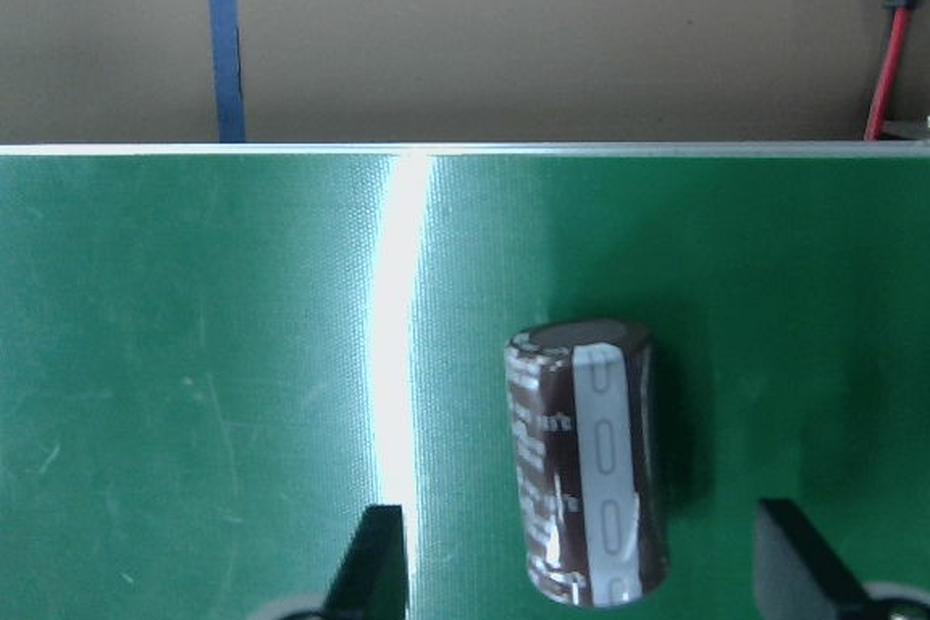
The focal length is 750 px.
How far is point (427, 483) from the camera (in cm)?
18.5
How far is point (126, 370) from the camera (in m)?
0.201
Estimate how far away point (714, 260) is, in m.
0.158
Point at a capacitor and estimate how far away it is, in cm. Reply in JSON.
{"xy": [575, 373], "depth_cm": 14.7}
